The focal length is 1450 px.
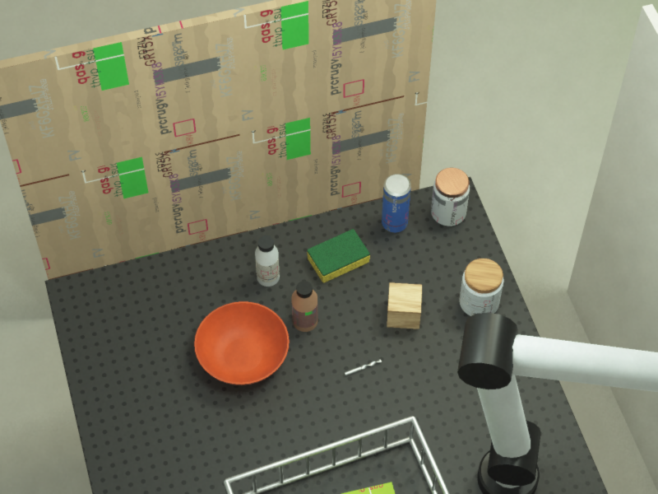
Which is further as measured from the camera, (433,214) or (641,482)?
(641,482)

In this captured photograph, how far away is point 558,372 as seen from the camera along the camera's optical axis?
2.257 meters

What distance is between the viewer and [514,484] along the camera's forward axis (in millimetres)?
2517

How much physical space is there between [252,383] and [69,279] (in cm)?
45.0

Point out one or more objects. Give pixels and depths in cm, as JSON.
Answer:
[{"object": "bowl", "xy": [241, 342], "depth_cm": 276.1}]

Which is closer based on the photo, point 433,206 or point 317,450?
point 317,450

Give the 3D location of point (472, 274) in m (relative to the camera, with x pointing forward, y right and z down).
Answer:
(2.727, 0.270, 0.052)

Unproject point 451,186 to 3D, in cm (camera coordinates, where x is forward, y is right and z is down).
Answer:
(283.0, 24.0, -11.8)

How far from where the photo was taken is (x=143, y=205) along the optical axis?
10.598 feet

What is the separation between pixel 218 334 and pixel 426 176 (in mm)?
1140

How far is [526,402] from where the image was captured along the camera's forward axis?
2697 millimetres

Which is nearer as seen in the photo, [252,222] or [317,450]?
[317,450]

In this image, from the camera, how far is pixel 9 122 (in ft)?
9.430

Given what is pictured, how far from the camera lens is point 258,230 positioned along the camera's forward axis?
2.908 meters

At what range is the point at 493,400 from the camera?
230.7 centimetres

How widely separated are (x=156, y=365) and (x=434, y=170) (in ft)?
4.107

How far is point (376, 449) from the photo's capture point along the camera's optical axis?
2.631 m

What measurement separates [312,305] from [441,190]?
352mm
